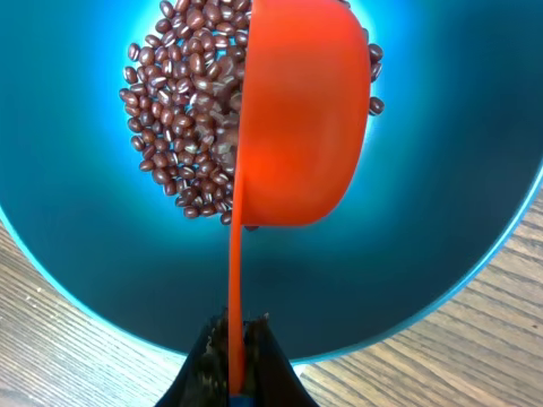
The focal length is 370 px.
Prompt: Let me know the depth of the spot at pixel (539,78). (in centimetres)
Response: 9.5 cm

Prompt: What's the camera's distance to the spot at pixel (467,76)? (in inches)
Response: 4.8 in

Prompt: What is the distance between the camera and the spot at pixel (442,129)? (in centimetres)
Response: 13.2 cm

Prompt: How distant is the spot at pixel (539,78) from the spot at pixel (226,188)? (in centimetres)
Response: 11.0 cm

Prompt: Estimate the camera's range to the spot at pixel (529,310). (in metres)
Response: 0.200 m

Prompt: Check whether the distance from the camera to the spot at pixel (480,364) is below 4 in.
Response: no

